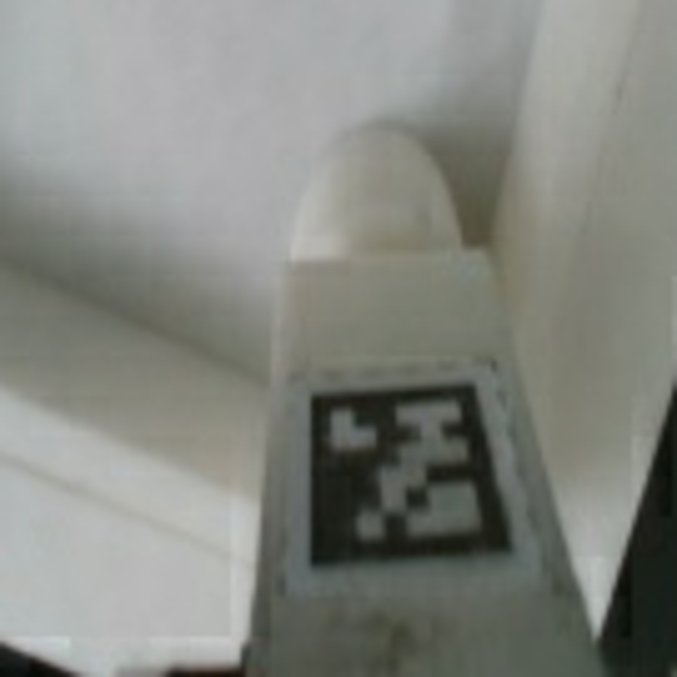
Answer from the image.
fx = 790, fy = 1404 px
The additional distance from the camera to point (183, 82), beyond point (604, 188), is 0.9 inches.
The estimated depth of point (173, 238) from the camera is 5.8 inches.
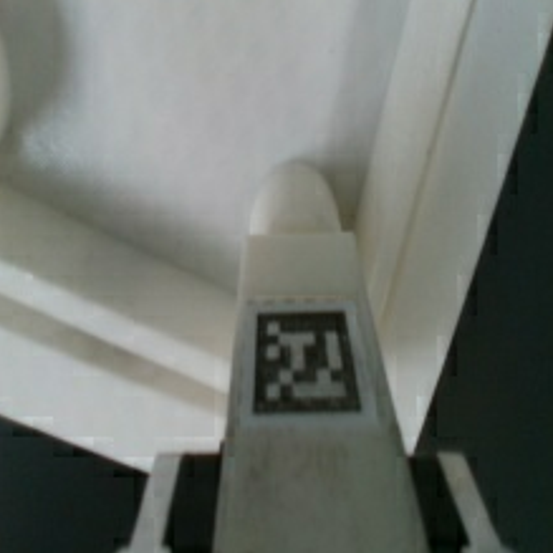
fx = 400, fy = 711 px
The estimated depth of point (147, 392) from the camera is 5.0 inches.
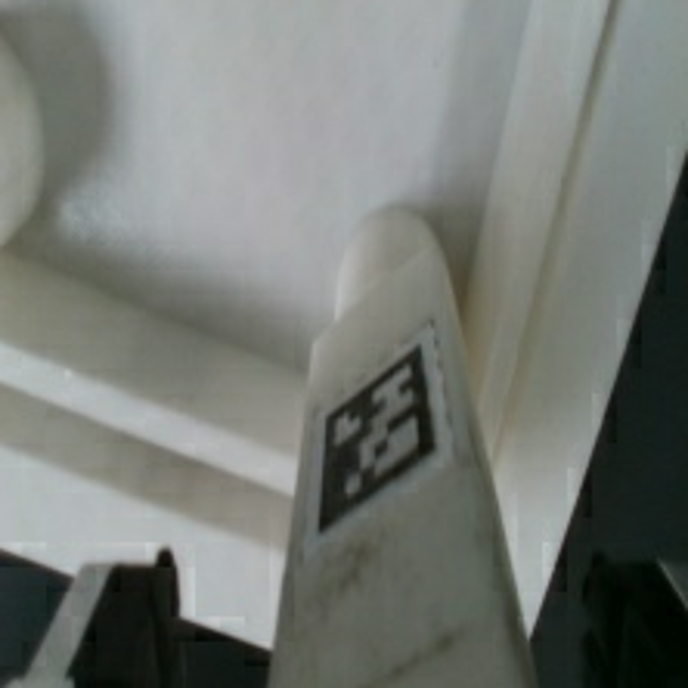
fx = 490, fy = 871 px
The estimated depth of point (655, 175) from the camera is 3.9 inches.
